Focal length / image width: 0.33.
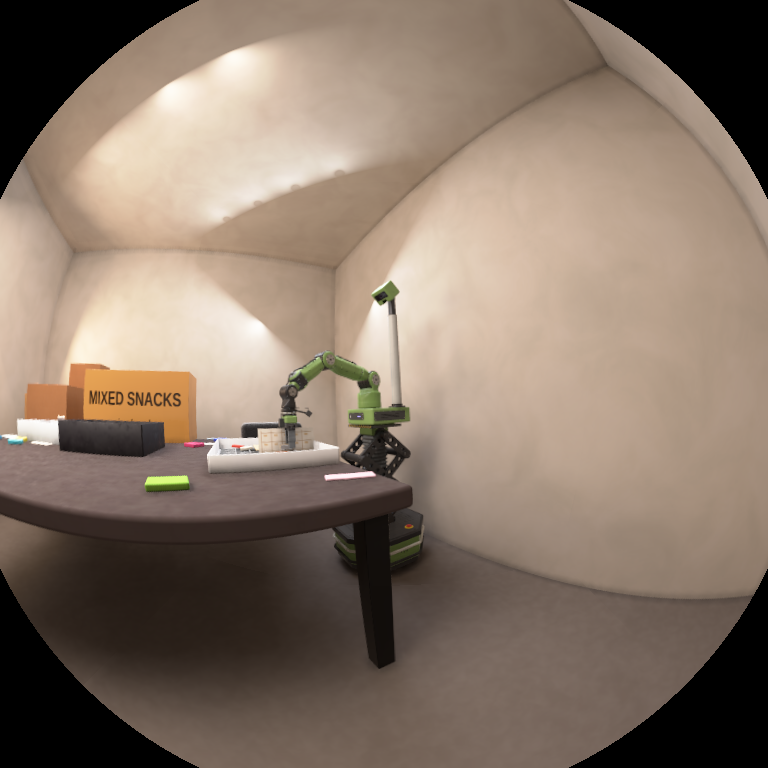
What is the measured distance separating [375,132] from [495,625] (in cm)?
278.7

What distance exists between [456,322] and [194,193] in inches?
95.62

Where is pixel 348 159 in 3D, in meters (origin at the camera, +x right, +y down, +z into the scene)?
(-0.268, -1.696, 1.406)

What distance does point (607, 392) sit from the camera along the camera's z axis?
0.75 meters

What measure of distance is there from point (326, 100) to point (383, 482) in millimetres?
2047

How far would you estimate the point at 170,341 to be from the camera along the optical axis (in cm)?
195.0

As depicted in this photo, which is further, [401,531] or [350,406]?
[350,406]

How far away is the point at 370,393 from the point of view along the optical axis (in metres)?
1.39

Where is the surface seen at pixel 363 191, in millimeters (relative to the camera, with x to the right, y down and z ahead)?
(-177, -1661, 1780)

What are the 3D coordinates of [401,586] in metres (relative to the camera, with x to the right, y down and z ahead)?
(0.088, 1.013, 1.005)

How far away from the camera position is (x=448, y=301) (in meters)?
1.50

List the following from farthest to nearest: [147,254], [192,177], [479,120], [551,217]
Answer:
[147,254] > [192,177] > [479,120] > [551,217]

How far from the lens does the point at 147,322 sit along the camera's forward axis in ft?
5.89

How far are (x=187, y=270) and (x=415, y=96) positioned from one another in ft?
8.88

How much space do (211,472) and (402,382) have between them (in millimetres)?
1447

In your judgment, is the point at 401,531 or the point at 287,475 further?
the point at 401,531

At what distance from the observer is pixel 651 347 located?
1.898ft

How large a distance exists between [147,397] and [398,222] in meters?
2.36

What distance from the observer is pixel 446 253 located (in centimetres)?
150.3

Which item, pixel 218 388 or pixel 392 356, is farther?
pixel 218 388

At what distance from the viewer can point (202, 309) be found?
85.17 inches

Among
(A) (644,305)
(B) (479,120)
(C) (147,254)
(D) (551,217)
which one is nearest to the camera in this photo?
(A) (644,305)

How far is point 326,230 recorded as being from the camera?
2287 millimetres
